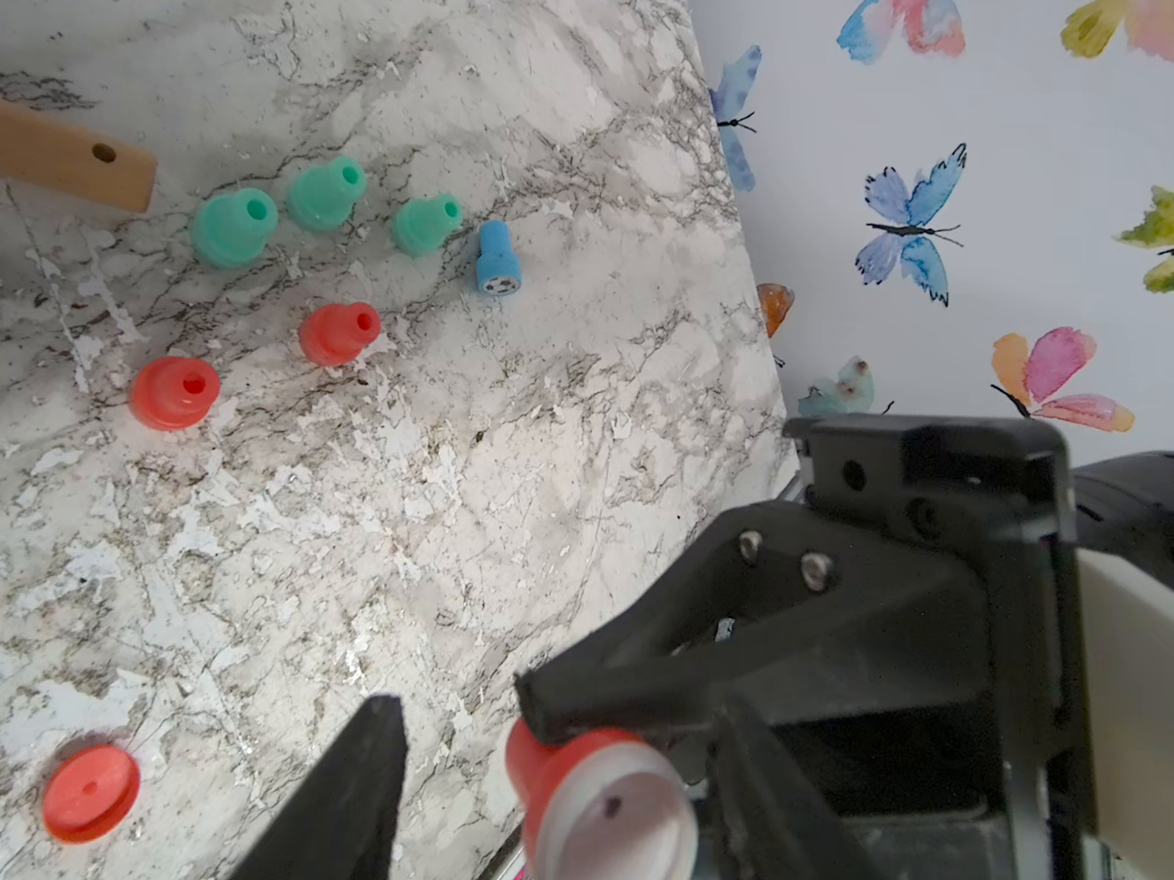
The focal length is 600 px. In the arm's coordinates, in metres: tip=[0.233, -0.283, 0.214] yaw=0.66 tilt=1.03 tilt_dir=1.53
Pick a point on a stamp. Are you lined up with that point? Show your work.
Stamp: pixel (597, 815)
Going straight down, the gripper lands at: (551, 718)
Gap right in the image ≈ 0.000 m
Gap up in the image ≈ -0.010 m
Image right, in the arm's axes = (cos(yaw), sin(yaw)) = (cos(0.66), sin(0.66)) = (0.790, 0.613)
Image up, in the arm's axes = (-sin(yaw), cos(yaw)) = (-0.613, 0.790)
Move = gap right * image right + gap up * image up = 0.000 * (0.790, 0.613) + (-0.010) * (-0.613, 0.790) = (0.006, -0.008) m
Target = tip + move = (0.233, -0.283) + (0.006, -0.008) = (0.239, -0.291) m
Distance to move = sqrt(0.006^2 + (-0.008)^2) = 0.010 m
Lined up (within 0.02 m)? 0.010 < 0.02, so yes
